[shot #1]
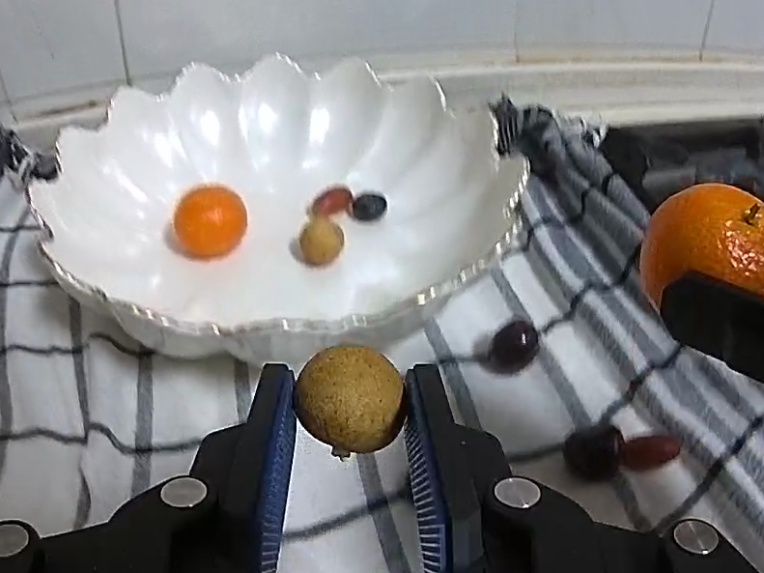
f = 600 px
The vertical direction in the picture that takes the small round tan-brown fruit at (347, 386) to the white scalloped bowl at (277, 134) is up.
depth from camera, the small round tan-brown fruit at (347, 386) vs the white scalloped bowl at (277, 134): closer
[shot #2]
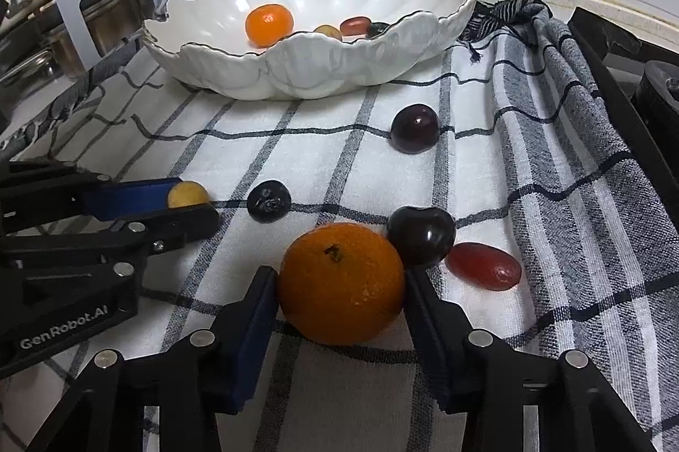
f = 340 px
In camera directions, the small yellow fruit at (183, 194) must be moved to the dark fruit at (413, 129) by 116 mm right, 34 mm up and 26 mm forward.
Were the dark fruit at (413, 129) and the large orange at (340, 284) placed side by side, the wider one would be the large orange.
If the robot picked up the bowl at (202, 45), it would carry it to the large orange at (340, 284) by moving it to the right in the frame.
